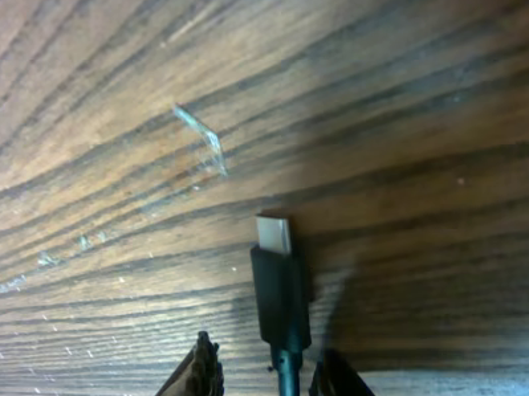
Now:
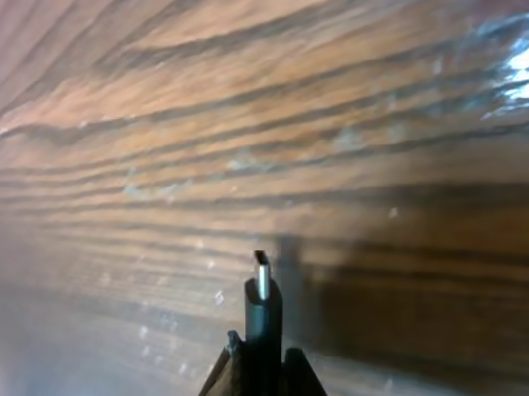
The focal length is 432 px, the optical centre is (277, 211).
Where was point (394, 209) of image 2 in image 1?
[121, 278]
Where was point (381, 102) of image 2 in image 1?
[90, 221]
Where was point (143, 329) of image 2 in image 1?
[35, 388]
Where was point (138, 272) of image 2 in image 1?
[17, 344]
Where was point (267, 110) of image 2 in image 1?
[44, 229]
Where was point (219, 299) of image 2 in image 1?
[68, 353]
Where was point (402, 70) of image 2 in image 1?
[91, 205]
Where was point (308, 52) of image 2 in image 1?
[50, 197]
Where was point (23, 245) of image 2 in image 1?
out of view
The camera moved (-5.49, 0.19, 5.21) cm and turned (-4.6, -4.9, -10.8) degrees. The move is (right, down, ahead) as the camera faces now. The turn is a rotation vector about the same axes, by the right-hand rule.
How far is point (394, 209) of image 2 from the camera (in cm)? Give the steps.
Match in image 1: (121, 278)
Lens distortion: small
Without the rotation = (121, 278) rotated by (4.6, 4.9, 10.8) degrees = (156, 216)
Parallax in x = 156 - 394 = -238 px
Pixels from centre = 156 - 277 = -121 px
Depth = (focal length * move right - pixels from centre * move ahead) / parallax = (432 * (-5.49) - (-121) * 5.21) / (-238) = (-2371.68 - (-630.41)) / (-238) = -1741.27 / (-238) = 7.3 cm
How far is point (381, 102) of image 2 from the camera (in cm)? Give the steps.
Match in image 1: (90, 221)
Lens distortion: small
Without the rotation = (90, 221) rotated by (4.6, 4.9, 10.8) degrees = (136, 156)
Parallax in x = 136 - 381 = -245 px
Pixels from centre = 136 - 277 = -141 px
Depth = (focal length * move right - pixels from centre * move ahead) / parallax = (432 * (-5.49) - (-141) * 5.21) / (-245) = (-2371.68 - (-734.61)) / (-245) = -1637.07 / (-245) = 6.7 cm
